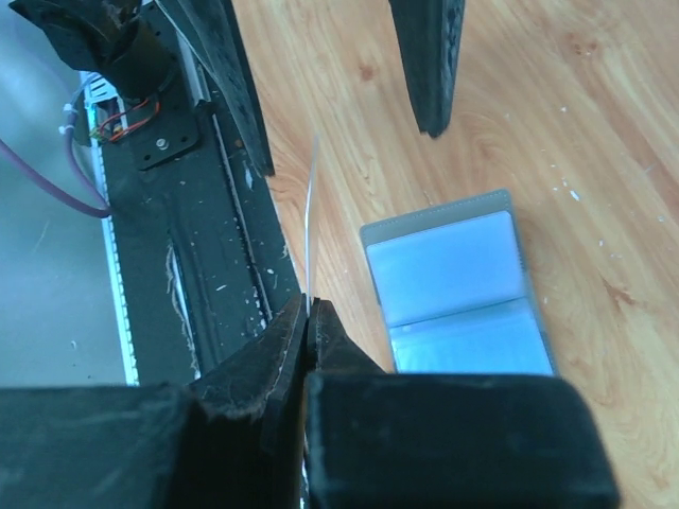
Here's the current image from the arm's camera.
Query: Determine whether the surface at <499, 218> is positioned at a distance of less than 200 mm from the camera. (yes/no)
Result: no
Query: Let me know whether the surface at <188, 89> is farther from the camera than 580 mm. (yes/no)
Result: no
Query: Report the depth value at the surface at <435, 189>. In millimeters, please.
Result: 352 mm
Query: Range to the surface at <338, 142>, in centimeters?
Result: 38.6 cm
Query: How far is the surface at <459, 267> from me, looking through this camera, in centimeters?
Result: 30.3 cm
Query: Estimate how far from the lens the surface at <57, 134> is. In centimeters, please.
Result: 47.5 cm
